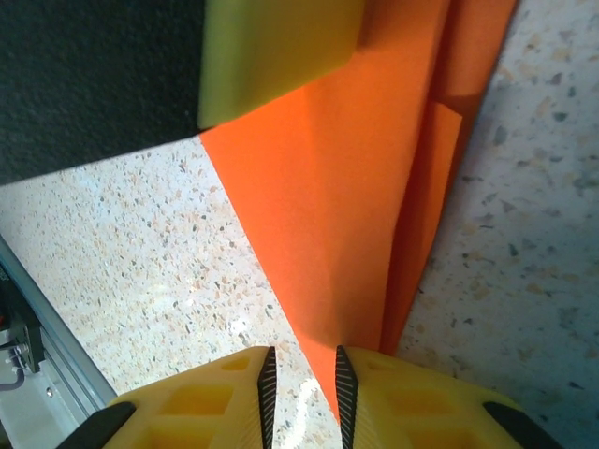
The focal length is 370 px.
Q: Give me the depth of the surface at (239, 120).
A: I'd say 0.104 m.
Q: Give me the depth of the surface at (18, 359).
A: I'd say 0.404 m.
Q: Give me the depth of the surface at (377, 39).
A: I'd say 0.069 m.
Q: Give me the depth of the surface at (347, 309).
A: I'd say 0.094 m.
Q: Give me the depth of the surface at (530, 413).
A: I'd say 0.072 m.
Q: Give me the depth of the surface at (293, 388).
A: I'd say 0.118 m.
